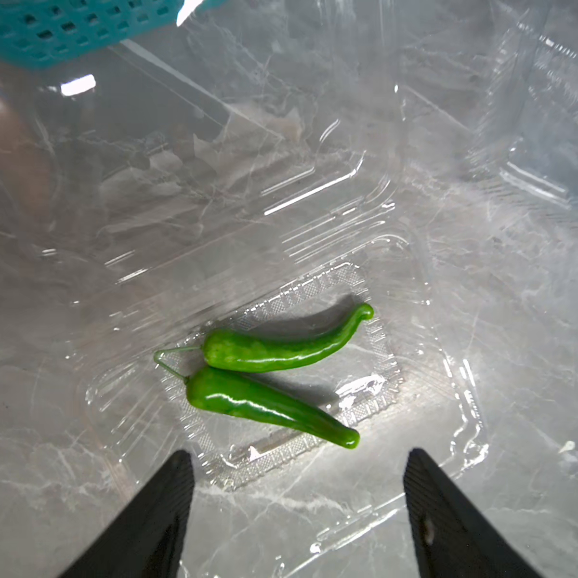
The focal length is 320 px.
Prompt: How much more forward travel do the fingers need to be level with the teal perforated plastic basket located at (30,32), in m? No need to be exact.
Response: 0.11 metres

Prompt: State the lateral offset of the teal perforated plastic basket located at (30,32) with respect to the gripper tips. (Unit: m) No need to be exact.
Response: Left: 0.12 metres

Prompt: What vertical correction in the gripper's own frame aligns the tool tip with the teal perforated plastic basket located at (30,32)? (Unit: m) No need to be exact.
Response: Up: 0.12 metres

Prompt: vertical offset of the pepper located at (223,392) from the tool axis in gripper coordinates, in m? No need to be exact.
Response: Down: 0.04 metres

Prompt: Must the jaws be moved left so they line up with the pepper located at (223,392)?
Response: Yes

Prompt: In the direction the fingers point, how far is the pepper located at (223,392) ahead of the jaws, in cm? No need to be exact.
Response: 7 centimetres

